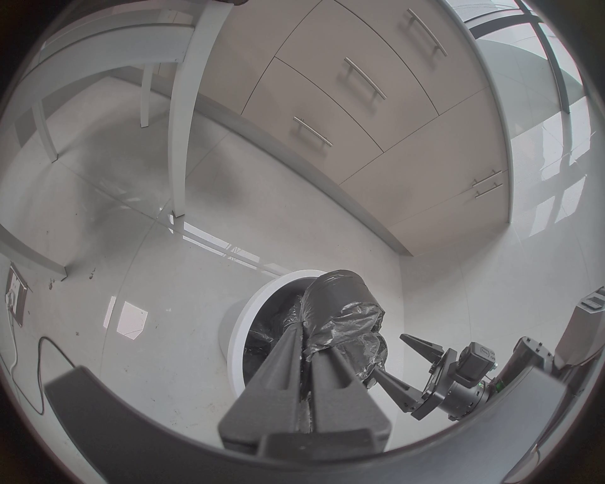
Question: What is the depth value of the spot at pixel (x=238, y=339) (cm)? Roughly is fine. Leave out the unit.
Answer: 14

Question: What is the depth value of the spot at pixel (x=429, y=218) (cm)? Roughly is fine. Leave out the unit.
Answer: 67

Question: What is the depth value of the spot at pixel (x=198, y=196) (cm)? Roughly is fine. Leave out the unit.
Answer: 40

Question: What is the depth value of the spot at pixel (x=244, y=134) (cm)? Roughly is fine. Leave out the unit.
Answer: 56

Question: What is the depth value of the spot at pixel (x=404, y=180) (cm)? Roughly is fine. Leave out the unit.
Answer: 55

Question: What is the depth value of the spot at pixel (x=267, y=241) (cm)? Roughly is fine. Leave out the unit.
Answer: 49

